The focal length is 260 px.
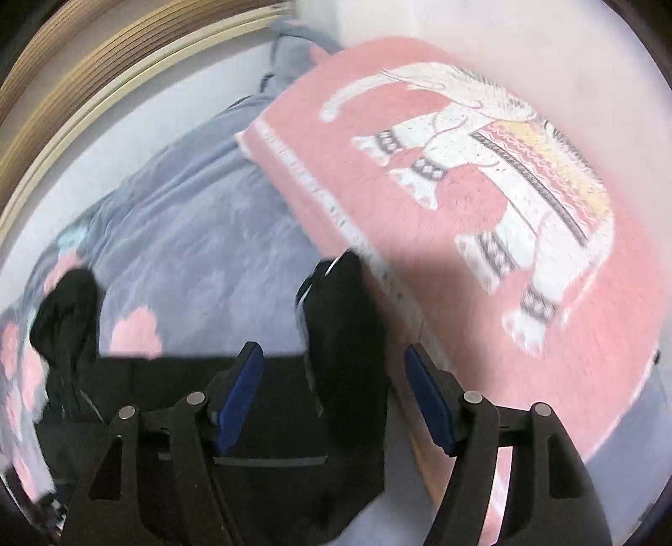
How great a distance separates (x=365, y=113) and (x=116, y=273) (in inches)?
19.93

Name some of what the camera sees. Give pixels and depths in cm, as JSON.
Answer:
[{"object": "blue-grey floral blanket", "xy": [189, 235], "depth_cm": 37.2}]

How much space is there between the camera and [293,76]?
384mm

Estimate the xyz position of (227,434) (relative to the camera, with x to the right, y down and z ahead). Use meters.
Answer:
(-0.034, 0.049, 0.066)

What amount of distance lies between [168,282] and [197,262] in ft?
0.200

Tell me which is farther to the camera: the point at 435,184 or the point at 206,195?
the point at 206,195

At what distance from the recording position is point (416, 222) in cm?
19.5

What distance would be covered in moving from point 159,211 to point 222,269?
23.3 centimetres

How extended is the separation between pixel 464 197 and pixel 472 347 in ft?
0.377

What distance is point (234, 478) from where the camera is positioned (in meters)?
0.198

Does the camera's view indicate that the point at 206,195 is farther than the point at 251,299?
Yes

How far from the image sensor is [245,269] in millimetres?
327

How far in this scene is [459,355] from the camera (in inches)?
6.64

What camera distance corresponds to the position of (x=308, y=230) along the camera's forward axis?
0.995ft

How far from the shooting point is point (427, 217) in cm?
19.0

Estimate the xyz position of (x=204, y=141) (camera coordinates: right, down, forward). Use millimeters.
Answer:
(-282, -300, 448)

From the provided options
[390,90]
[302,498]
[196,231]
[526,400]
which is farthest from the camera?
[196,231]

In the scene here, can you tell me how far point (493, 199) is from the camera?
16.7 cm
